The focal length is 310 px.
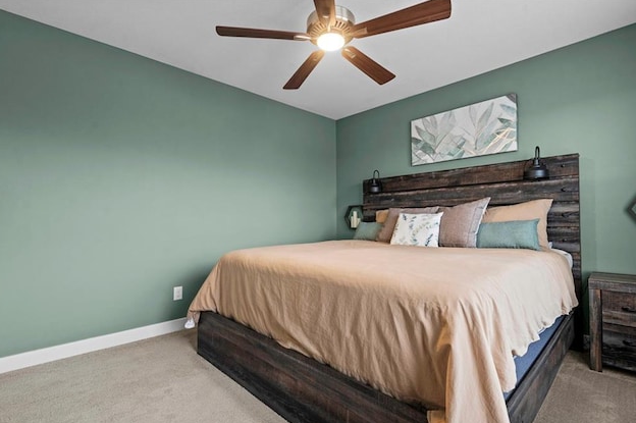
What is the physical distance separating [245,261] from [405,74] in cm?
251

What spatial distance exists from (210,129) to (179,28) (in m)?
1.05

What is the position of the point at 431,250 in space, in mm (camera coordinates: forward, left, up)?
(2419, -893, -305)

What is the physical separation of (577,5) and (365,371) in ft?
9.31

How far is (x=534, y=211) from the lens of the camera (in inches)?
102

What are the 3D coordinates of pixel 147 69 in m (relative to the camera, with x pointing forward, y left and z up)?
(2.87, 1.59, 1.32)

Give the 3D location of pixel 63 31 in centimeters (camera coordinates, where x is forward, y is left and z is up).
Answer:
(245, 202, 143)

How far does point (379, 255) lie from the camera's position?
207cm

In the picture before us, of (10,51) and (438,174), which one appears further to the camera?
(438,174)

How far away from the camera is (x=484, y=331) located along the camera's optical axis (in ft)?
3.59

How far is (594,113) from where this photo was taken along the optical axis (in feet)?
8.40

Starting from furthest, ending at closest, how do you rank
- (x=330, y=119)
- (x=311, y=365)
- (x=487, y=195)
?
1. (x=330, y=119)
2. (x=487, y=195)
3. (x=311, y=365)

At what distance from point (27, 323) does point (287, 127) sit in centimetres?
316

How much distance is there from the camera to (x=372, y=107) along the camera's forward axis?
4160mm

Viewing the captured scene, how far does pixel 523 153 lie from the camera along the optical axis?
2.93 metres

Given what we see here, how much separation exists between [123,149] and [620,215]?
4151 millimetres

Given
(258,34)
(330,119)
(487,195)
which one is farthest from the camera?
(330,119)

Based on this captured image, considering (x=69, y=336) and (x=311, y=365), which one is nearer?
(x=311, y=365)

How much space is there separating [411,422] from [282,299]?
88cm

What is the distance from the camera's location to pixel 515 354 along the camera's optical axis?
49.1 inches

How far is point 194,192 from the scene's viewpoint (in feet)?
10.3

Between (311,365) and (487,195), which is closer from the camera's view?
(311,365)

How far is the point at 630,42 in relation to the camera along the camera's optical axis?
2.43m
